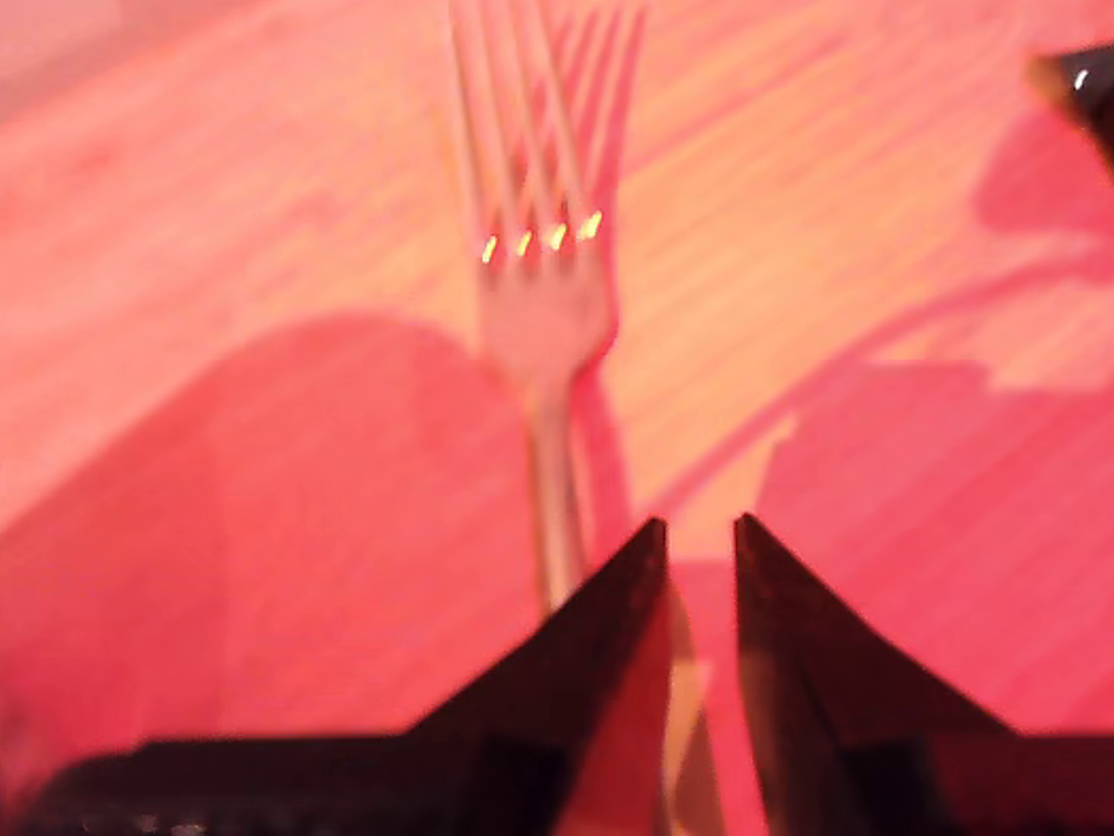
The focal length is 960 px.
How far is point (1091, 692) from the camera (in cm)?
14.8
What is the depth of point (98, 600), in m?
0.160
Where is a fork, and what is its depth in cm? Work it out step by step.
Location: (547, 303)
Edge pixels: (482, 307), (610, 289)
Size in the image = √((610 - 482)² + (307 - 289)²) = 129 px
Real size ≈ 2.5 cm
Depth = focal length · real size / size in the image = 960 · 2.5 / 129 = 18.6 cm
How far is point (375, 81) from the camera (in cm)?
21.4
